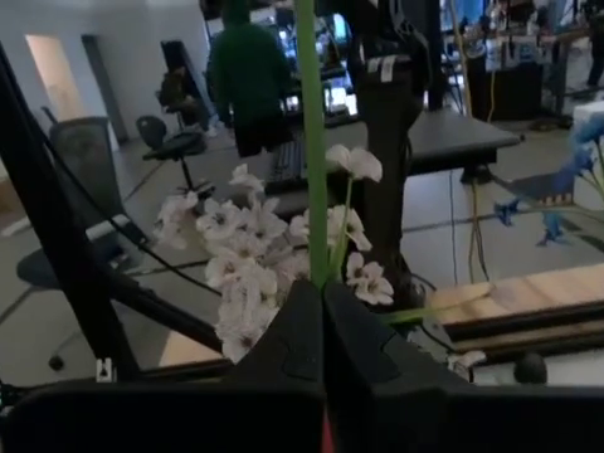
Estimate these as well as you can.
(1) Is the surface at (122, 350) less than 46 inches from the camera? Return JSON.
Solution: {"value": true}
(2) farther from camera: the surface at (446, 247) than the surface at (495, 151)? Return JSON.
Solution: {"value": true}
(3) Measure how far the surface at (92, 281) and the surface at (82, 247) are from each other. Answer in inches. Return JSON.
Solution: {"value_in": 1.7}
(4) The surface at (82, 247): more than 10 inches from the lens or not? Return JSON.
Solution: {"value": true}
